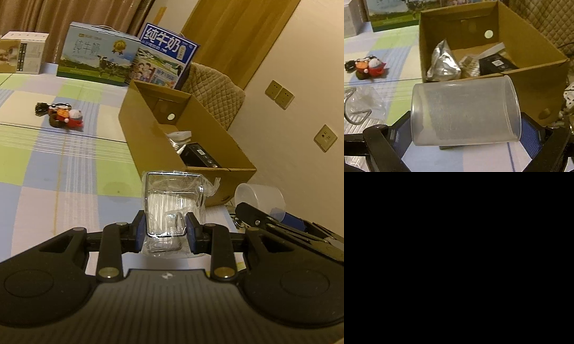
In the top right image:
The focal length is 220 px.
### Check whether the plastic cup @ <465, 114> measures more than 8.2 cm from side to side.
nope

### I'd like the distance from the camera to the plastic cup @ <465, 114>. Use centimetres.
I'd estimate 12.4 cm.

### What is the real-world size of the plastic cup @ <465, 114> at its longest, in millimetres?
It comes to about 63 mm.

